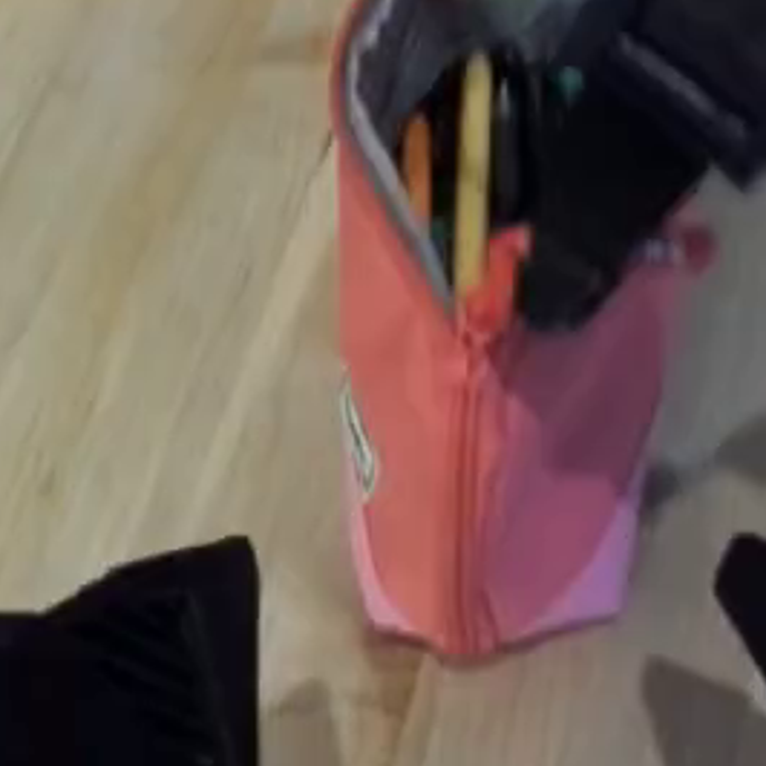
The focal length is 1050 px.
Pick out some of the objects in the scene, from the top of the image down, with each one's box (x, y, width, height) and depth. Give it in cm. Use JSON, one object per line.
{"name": "yellow pencil", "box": [455, 52, 37, 245], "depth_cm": 36.1}
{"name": "yellow pencil", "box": [400, 115, 32, 110], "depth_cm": 36.3}

